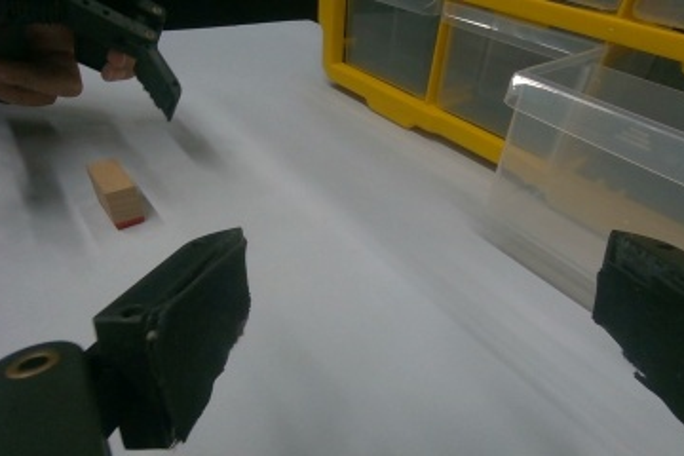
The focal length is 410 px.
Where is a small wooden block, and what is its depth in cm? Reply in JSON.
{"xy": [114, 189], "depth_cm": 21.2}
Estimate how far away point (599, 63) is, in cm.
23.3
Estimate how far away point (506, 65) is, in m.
0.29
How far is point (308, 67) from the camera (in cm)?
46.6
